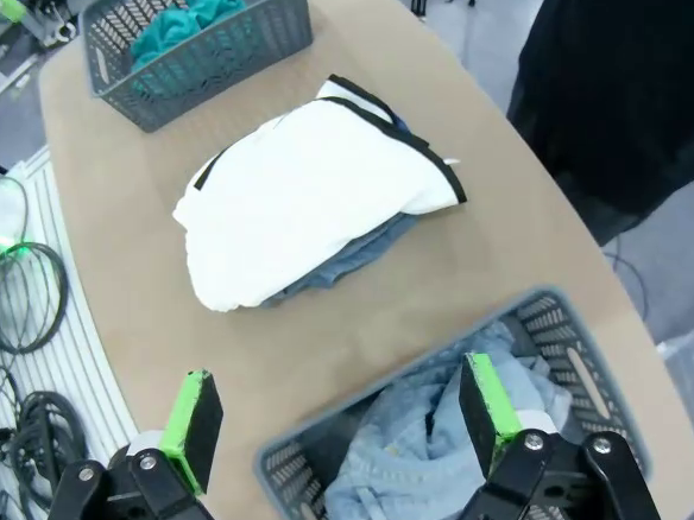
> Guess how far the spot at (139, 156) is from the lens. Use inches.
21.9in.
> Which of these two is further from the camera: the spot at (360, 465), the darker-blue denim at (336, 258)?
The darker-blue denim at (336, 258).
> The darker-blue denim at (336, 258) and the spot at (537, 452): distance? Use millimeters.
379mm.
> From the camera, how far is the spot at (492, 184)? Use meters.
0.490m.
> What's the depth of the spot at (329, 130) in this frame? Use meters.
0.457m.
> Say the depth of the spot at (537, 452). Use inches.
3.5in.
